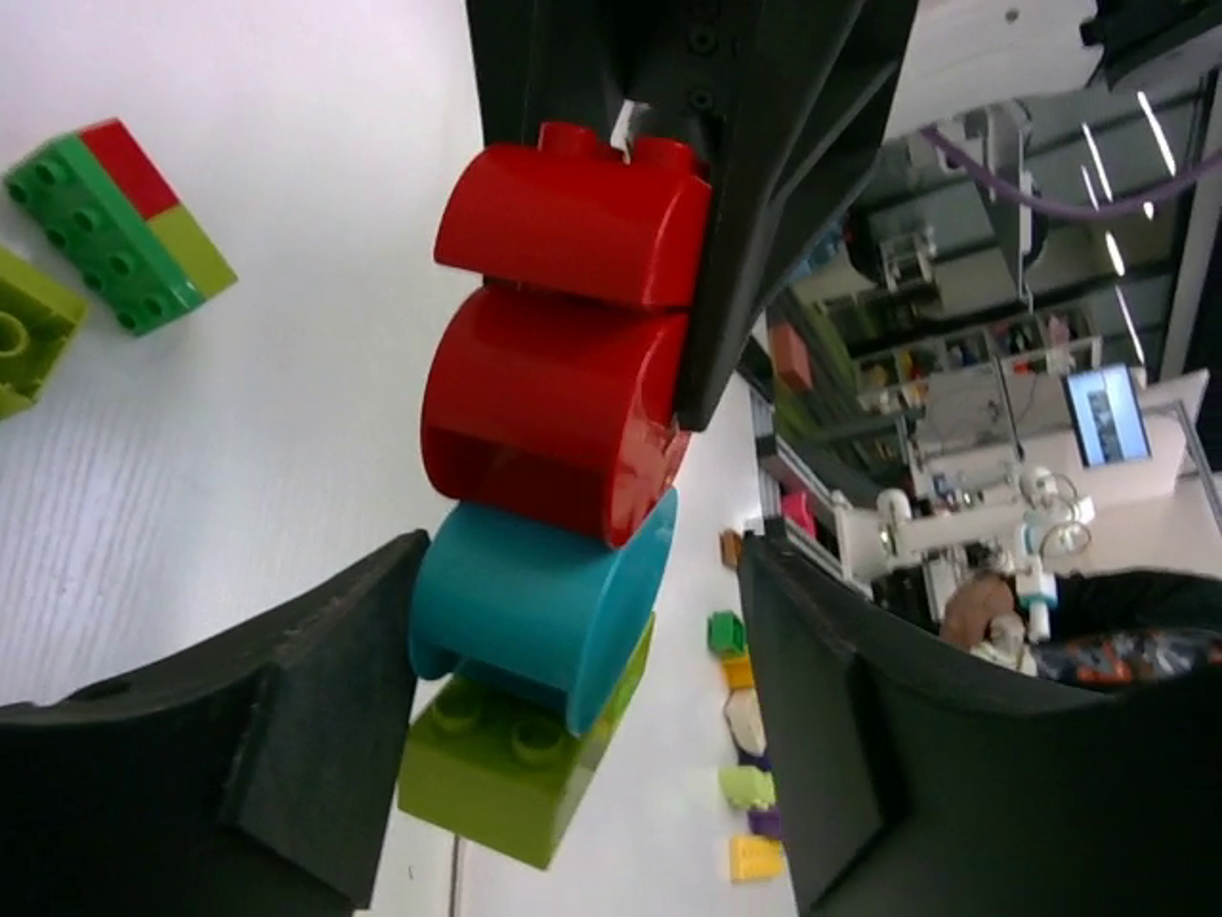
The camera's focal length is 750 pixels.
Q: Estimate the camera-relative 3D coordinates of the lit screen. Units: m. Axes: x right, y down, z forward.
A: (1.843, -0.187, 2.788)
